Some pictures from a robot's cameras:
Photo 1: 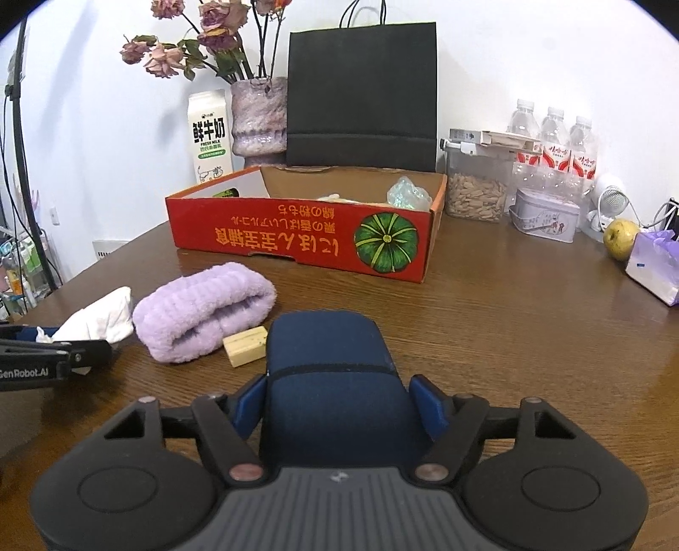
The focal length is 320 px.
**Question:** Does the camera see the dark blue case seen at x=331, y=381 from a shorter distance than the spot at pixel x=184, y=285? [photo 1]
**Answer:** Yes

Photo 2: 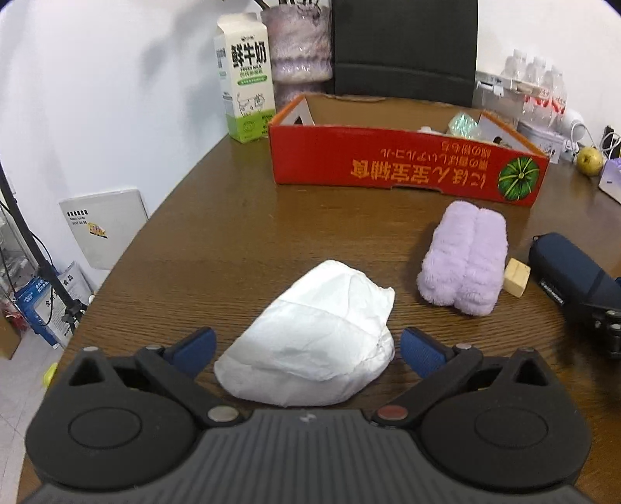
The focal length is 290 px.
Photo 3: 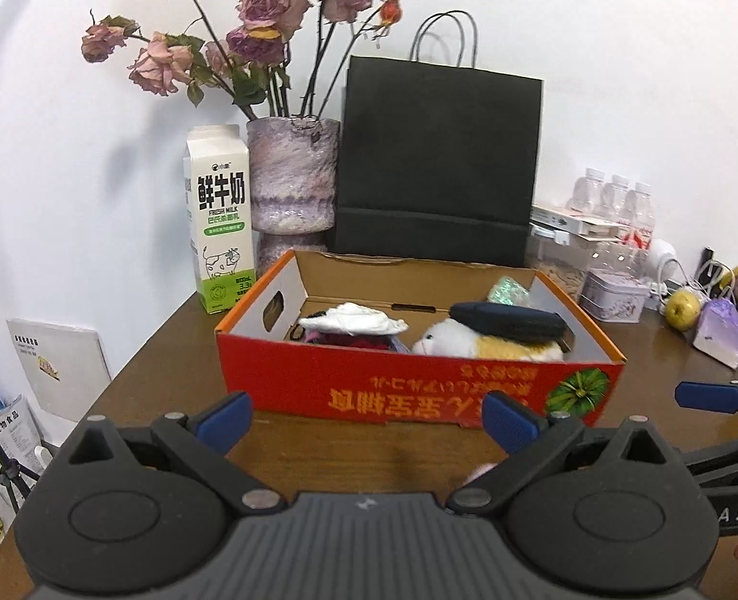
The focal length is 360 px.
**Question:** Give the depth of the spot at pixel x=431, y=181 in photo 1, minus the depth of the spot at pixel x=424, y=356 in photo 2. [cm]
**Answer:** 32

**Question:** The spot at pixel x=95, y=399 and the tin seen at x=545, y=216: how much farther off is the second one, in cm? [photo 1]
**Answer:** 24

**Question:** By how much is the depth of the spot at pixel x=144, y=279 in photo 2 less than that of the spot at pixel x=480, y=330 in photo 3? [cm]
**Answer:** 9

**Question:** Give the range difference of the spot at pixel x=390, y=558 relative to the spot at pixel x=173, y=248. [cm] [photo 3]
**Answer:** -53

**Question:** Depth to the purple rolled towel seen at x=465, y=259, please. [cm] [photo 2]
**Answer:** 16

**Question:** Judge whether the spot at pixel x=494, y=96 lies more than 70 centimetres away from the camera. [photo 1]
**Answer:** No

